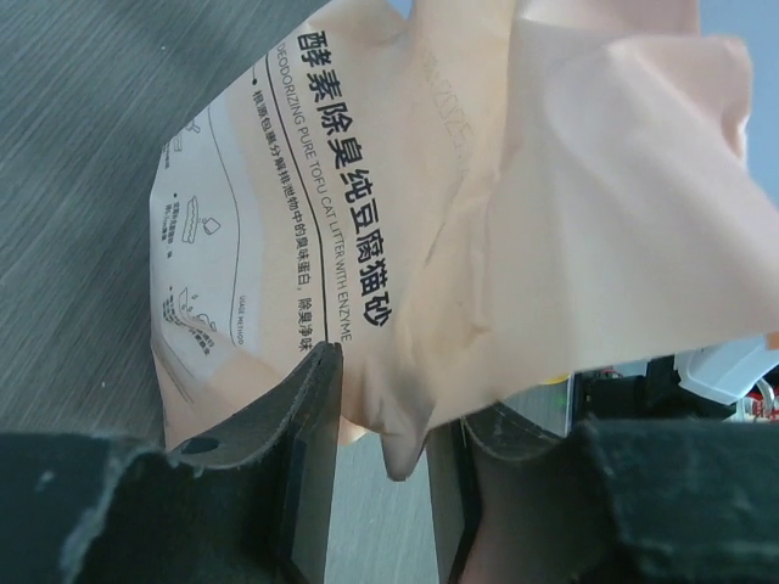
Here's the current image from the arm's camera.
The z-distance from the camera to the bag seen at (x=493, y=273) is 98 mm.
To reach the bag seen at (x=493, y=273), the hand has to go right.
